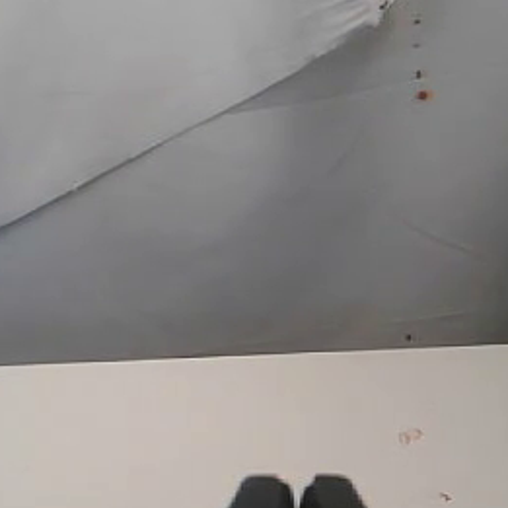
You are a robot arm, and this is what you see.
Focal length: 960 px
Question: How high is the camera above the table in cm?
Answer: Roughly 30.8 centimetres

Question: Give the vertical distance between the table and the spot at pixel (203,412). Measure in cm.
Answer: Roughly 0.0 centimetres

